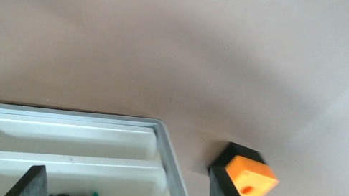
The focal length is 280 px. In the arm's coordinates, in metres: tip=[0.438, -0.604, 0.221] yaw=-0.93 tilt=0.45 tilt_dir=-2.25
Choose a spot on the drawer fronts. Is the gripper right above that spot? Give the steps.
Drawer fronts: at (57, 166)
Going straight down, the gripper lands at: (115, 37)
Error right in the image ~ -0.082 m
Error up in the image ~ -0.123 m
Image right, in the arm's axes = (cos(yaw), sin(yaw)) = (cos(-0.93), sin(-0.93)) = (0.598, -0.802)
Image up, in the arm's axes = (-sin(yaw), cos(yaw)) = (0.802, 0.598)
Move = error right * image right + error up * image up = -0.082 * (0.598, -0.802) + (-0.123) * (0.802, 0.598) = (-0.148, -0.008) m
Goal = tip + move = (0.438, -0.604) + (-0.148, -0.008) = (0.290, -0.612) m
Distance to move = sqrt((-0.148)**2 + (-0.008)**2) = 0.148 m
Lined up (within 0.02 m)? 0.148 >= 0.02, so no
